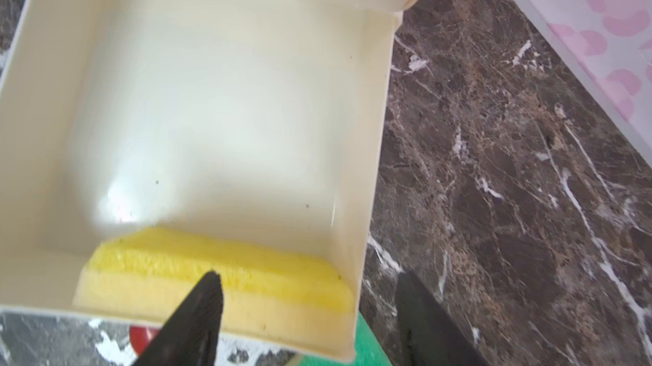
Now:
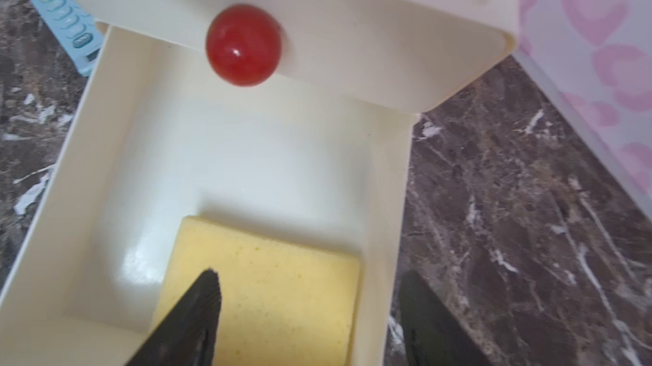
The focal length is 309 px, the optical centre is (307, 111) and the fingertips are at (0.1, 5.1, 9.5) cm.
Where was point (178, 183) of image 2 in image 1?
[149, 117]
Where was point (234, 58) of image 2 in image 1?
out of view
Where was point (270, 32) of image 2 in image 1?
out of view
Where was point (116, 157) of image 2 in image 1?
[78, 86]
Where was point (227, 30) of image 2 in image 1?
out of view
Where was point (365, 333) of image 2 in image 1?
[345, 252]
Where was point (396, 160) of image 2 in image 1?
[378, 69]
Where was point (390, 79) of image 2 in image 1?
out of view
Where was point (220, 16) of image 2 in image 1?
out of view
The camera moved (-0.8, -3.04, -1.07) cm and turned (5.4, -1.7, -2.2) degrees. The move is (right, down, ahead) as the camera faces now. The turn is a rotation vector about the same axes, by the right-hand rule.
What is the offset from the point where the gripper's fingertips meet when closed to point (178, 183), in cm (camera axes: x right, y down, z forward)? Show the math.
Match in image 1: (149, 117)
Lens distortion: small, but non-square pixels can throw off triangulation
Estimated depth ~ 21.6 cm
Right of the camera ~ -9.0 cm
Down from the camera ~ 4.7 cm
Offset = (right, down, depth) - fingertips = (-9.0, 4.7, 21.6) - (0.1, 5.1, 9.5) = (-9.1, -0.4, 12.1) cm
Is that point where the fingertips would close? no
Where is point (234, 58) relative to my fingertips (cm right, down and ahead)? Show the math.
Match in image 1: out of view, so can't triangulate
Estimated depth ~ 11.8 cm
Right of the camera = (x - centre x) * depth / focal length = (234 - 307) * 11.8 / 309 = -2.8 cm
Down from the camera = (y - centre y) * depth / focal length = (58 - 111) * 11.8 / 309 = -2.0 cm
Offset = (right, down, depth) - fingertips = (-2.8, -2.0, 11.8) - (0.1, 5.1, 9.5) = (-2.9, -7.1, 2.3) cm
Is that point where the fingertips would close? no
